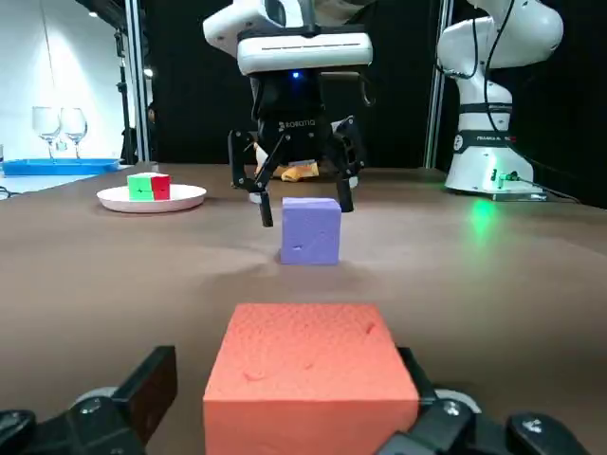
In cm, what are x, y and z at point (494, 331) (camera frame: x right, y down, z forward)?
(13.6, 7.1, 26.3)

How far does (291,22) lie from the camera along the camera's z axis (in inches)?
13.09

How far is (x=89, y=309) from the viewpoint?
0.915ft

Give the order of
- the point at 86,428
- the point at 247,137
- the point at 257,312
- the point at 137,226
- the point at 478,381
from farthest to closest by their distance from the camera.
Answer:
the point at 137,226 > the point at 247,137 > the point at 478,381 > the point at 257,312 > the point at 86,428

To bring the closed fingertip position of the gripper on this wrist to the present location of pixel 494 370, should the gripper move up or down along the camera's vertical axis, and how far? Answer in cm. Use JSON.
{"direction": "down", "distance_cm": 3.2}

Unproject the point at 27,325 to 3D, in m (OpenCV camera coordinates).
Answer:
(-0.194, 0.065, 0.254)

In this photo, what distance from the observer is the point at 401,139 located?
4.946 ft

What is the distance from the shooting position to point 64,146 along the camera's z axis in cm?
123.5

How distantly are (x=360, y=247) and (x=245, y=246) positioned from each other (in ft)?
0.459

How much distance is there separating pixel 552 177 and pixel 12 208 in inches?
43.34

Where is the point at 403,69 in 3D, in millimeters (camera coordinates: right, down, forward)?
(385, -638, 1431)

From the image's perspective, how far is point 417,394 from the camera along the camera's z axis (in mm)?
106

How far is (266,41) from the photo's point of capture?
30.1cm

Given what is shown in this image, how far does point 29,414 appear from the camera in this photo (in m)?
0.094

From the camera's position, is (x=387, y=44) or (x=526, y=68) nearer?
(x=526, y=68)

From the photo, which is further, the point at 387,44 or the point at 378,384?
the point at 387,44

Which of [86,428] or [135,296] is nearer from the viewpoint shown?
[86,428]

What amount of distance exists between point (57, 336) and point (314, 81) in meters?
0.282

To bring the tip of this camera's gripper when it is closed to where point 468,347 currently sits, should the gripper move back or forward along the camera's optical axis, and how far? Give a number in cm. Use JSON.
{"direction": "forward", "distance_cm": 8.6}

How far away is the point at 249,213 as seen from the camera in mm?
616

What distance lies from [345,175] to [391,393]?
0.306 m

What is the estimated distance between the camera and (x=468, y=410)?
95mm

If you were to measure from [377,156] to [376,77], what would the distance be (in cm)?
30.8

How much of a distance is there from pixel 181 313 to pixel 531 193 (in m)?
0.837

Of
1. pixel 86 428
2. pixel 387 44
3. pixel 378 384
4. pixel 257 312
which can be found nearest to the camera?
pixel 86 428

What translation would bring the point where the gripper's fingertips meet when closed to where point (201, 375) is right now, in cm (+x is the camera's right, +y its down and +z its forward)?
(-5.0, 3.0, 5.1)

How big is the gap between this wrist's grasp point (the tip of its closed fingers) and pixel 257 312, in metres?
0.022
